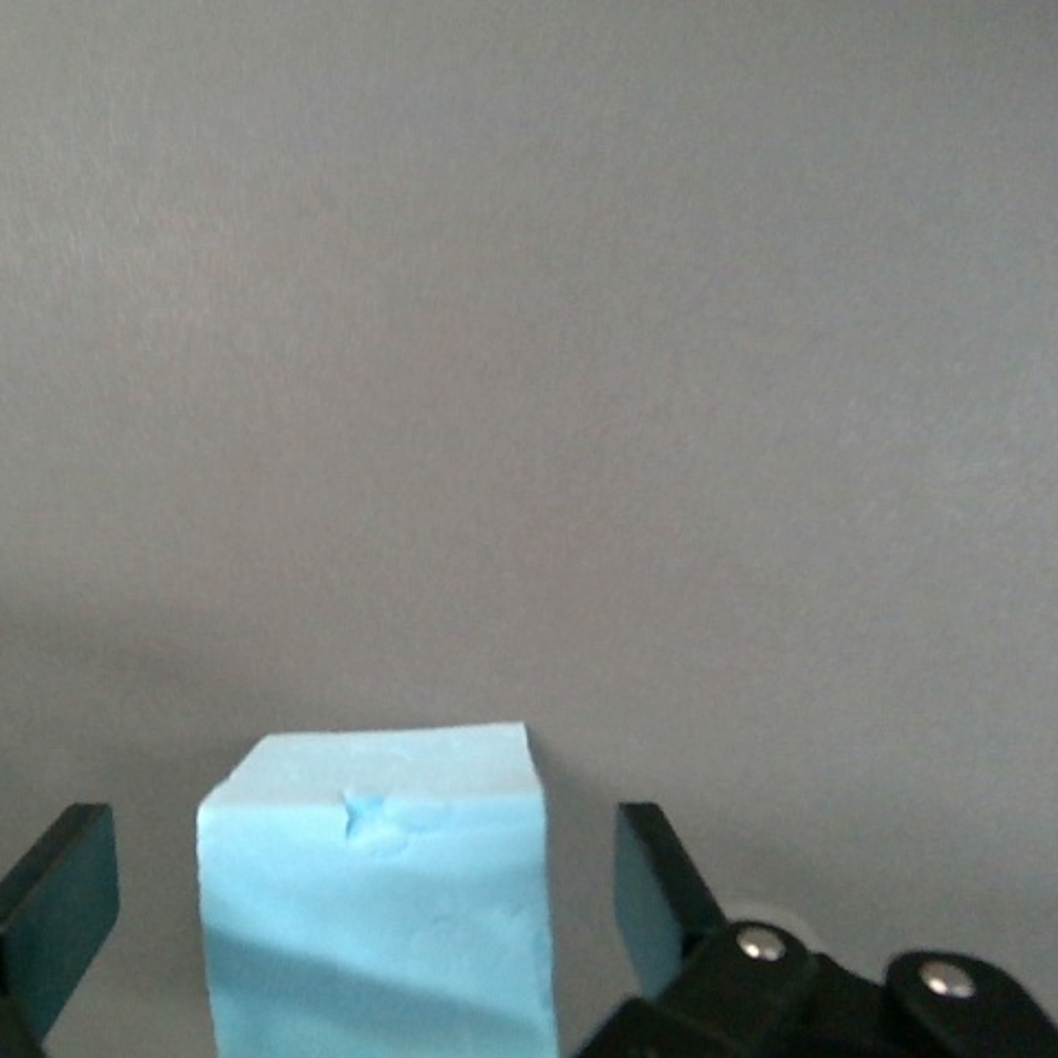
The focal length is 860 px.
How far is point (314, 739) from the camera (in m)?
0.198
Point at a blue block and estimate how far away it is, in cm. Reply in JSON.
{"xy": [371, 860], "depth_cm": 14.4}
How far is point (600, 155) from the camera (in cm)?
20.0
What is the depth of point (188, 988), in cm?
20.5
